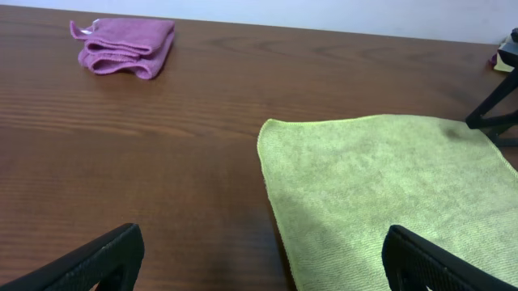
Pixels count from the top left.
How far am I from the purple cloth near x=128, y=43, measured at the fingertips? Tell me briefly. The fingertips are 0.373 meters from the purple cloth near x=128, y=43.
